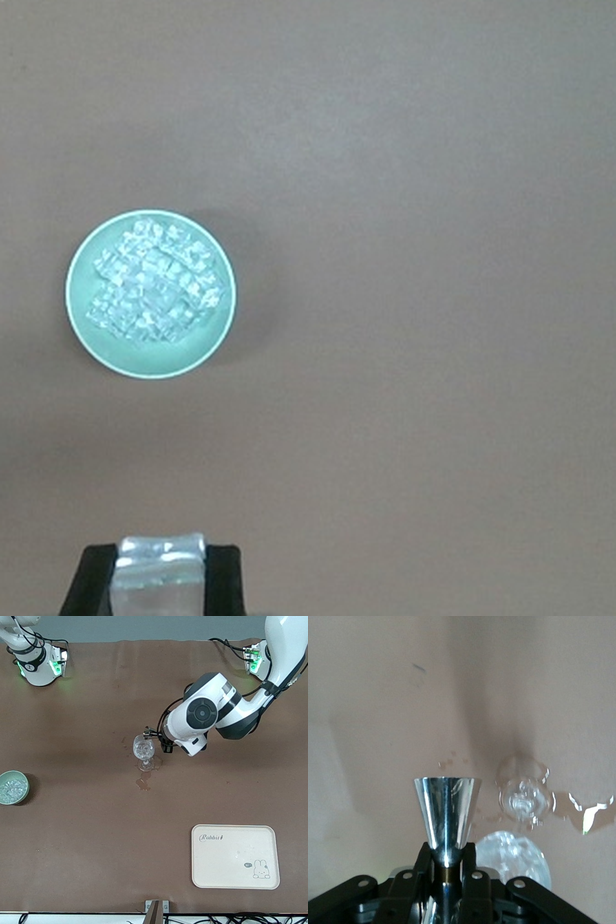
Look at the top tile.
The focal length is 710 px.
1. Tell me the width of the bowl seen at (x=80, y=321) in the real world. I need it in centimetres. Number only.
13.8
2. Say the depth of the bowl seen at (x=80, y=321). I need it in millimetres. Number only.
577
